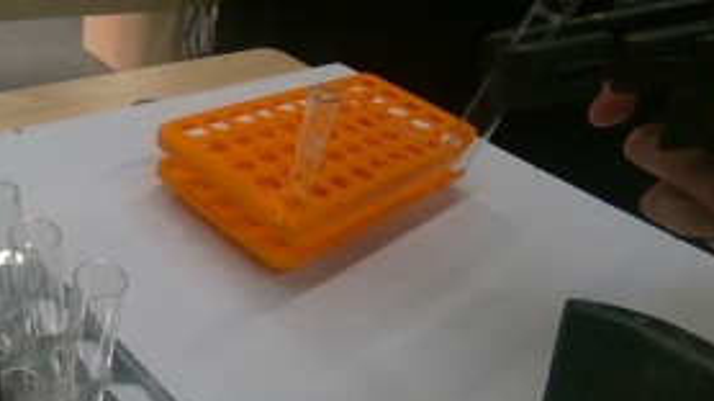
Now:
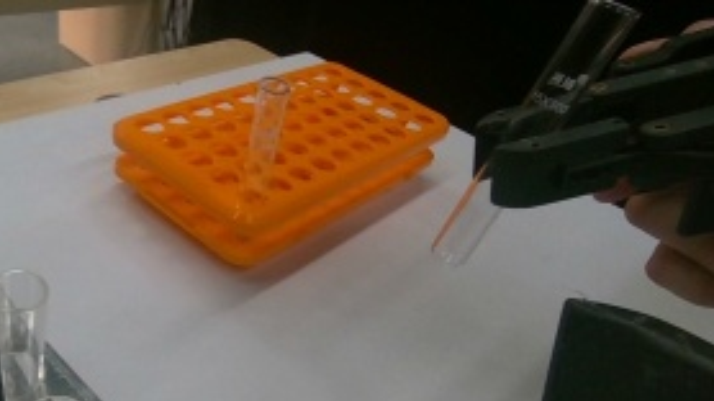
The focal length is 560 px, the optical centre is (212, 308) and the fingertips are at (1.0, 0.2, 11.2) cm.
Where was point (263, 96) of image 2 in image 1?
[312, 104]
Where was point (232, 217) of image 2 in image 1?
[275, 220]
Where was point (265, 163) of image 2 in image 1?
[307, 169]
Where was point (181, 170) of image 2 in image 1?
[224, 174]
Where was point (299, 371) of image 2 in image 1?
[337, 372]
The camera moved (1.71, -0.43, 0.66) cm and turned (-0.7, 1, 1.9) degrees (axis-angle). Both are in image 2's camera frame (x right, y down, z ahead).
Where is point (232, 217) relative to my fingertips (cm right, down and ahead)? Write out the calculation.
In image 1: (275, 220)
Lens distortion: small
With the camera's turn undone = (275, 220) rotated by (0.7, -1, -1.9) degrees = (262, 211)
Parallax in x = 262 - 232 = 30 px
Pixels from centre = 262 - 212 = 50 px
Depth = (focal length × move right - pixels from centre × move ahead) / parallax = (560 × 1.71 - 50 × 0.66) / 30 = (957.6 - 33) / 30 = 924.6 / 30 = 30.8 cm
Right of the camera = (x - centre x) × depth / focal length = (232 - 212) × 30.8 / 560 = 1.1 cm
Down from the camera = (y - centre y) × depth / focal length = (217 - 308) × 30.8 / 560 = -5.0 cm
From the fingertips = (right, down, depth) - fingertips = (1.1, -5.0, 30.8) - (1.0, 0.2, 11.2) = (0.1, -5.2, 19.6) cm
Would closing now pinch that exact spot? no
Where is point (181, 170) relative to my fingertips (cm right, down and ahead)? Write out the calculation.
In image 1: (224, 174)
Lens distortion: small
With the camera's turn undone = (224, 174) rotated by (0.7, -1, -1.9) degrees = (210, 167)
Parallax in x = 210 - 181 = 29 px
Pixels from centre = 210 - 212 = -2 px
Depth = (focal length × move right - pixels from centre × move ahead) / parallax = (560 × 1.71 - (-2) × 0.66) / 29 = (957.6 - (-1.32)) / 29 = 958.92 / 29 = 33.1 cm
Right of the camera = (x - centre x) × depth / focal length = (181 - 212) × 33.1 / 560 = -1.8 cm
Down from the camera = (y - centre y) × depth / focal length = (170 - 308) × 33.1 / 560 = -8.2 cm
From the fingertips = (right, down, depth) - fingertips = (-1.8, -8.2, 33.1) - (1.0, 0.2, 11.2) = (-2.8, -8.4, 21.9) cm
Would closing now pinch that exact spot? no
